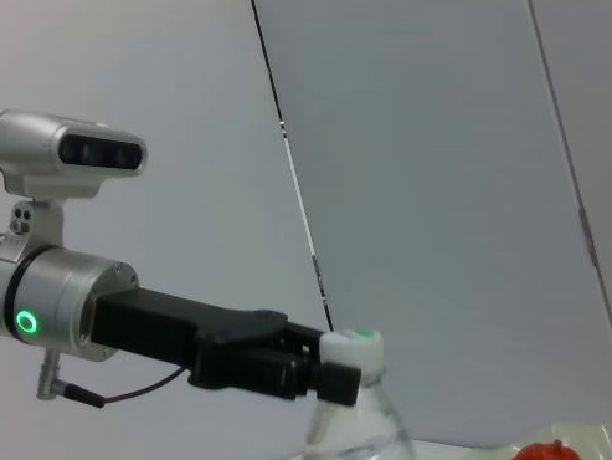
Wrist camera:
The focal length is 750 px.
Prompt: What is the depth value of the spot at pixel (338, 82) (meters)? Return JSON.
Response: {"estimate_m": 0.857}

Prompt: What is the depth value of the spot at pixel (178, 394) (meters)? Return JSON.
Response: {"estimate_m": 0.854}

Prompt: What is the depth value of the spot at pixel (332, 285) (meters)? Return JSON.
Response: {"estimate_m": 0.944}

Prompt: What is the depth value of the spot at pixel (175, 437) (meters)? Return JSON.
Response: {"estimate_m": 0.846}

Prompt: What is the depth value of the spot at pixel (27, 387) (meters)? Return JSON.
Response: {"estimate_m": 0.782}

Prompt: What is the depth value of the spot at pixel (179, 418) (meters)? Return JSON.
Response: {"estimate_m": 0.851}

